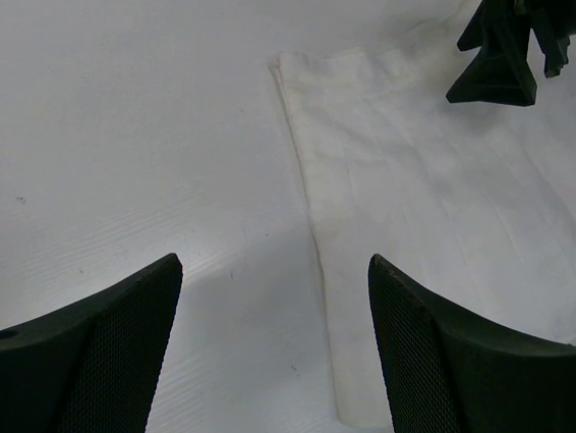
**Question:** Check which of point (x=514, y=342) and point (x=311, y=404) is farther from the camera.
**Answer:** point (x=311, y=404)

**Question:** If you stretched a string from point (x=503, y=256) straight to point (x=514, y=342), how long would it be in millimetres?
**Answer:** 398 millimetres

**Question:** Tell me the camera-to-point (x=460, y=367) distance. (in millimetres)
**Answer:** 69 millimetres

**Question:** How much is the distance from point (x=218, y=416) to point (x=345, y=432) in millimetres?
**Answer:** 117 millimetres

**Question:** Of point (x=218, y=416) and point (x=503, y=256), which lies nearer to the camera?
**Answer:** point (x=218, y=416)

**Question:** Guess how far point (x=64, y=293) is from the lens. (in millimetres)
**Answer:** 337 millimetres

